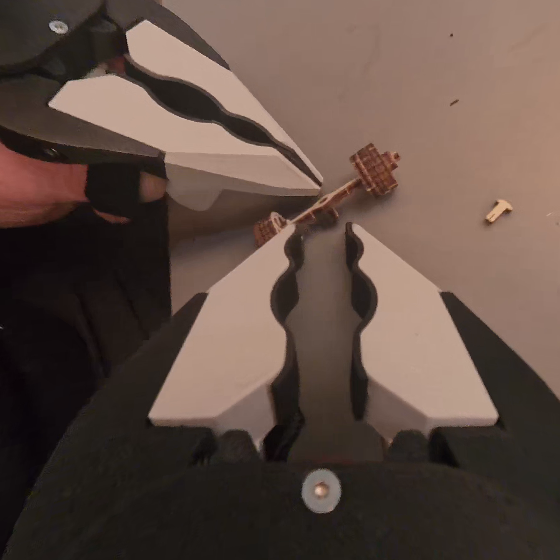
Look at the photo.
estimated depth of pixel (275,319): 8.7cm
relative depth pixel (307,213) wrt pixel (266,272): 5.5cm
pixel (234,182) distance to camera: 14.3cm
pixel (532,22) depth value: 12.0cm
